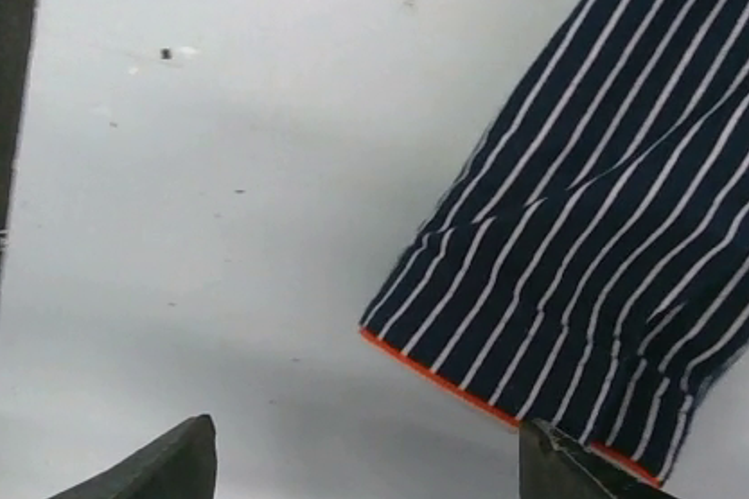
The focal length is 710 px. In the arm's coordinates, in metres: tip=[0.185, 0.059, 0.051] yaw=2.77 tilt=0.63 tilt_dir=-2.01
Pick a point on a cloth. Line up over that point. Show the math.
Cloth: at (733, 83)
Going straight down, the gripper lands at: (357, 375)
Gap right in the picture ≈ 0.089 m
Gap up in the picture ≈ 0.073 m
Picture right, in the arm's axes = (cos(yaw), sin(yaw)) = (cos(2.77), sin(2.77)) = (-0.932, 0.363)
Picture up, in the arm's axes = (-sin(yaw), cos(yaw)) = (-0.363, -0.932)
Move = gap right × picture right + gap up × picture up = 0.089 × (-0.932, 0.363) + 0.073 × (-0.363, -0.932) = (-0.109, -0.036) m
Goal = tip + move = (0.185, 0.059) + (-0.109, -0.036) = (0.076, 0.023) m
Length of the move = √((-0.109)² + (-0.036)²) = 0.115 m
Lined up before moving (within 0.02 m)? 0.115 ≥ 0.02, so no
